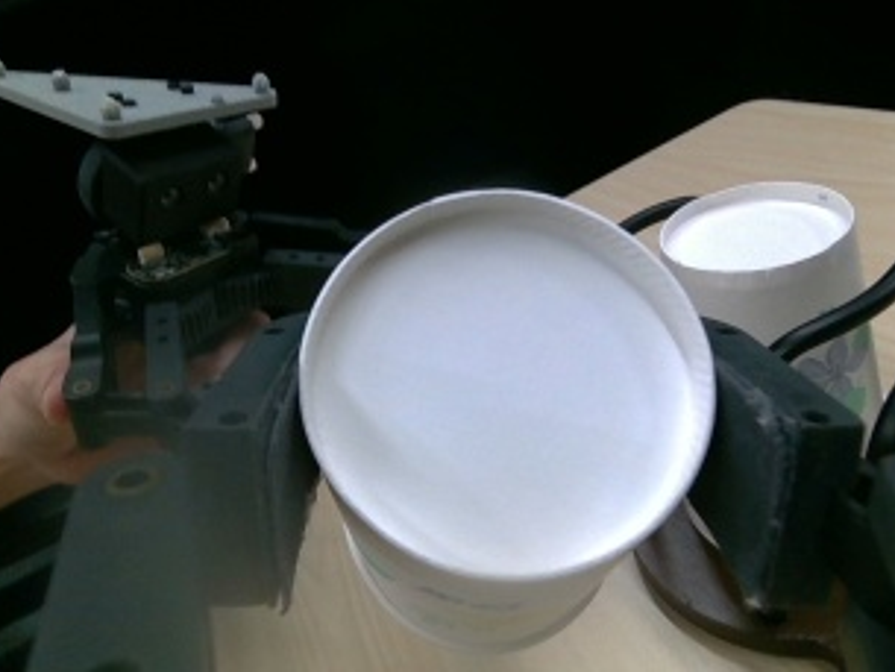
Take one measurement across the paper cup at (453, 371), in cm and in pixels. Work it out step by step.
Actual span ≈ 5.1 cm
Edges: (340, 268), (638, 538)
Span in pixels = √((638 - 340)² + (538 - 268)²) = 402 px
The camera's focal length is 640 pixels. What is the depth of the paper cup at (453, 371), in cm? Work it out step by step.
Distance from the camera = focal length · actual span / span in pixels = 640 · 5.1 / 402 = 8.1 cm
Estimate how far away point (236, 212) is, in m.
0.24
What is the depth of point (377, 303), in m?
0.09
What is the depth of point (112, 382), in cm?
18.2
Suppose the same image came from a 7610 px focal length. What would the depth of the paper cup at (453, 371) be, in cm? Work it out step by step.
Distance from the camera = focal length · actual span / span in pixels = 7610 · 5.1 / 402 = 96.5 cm
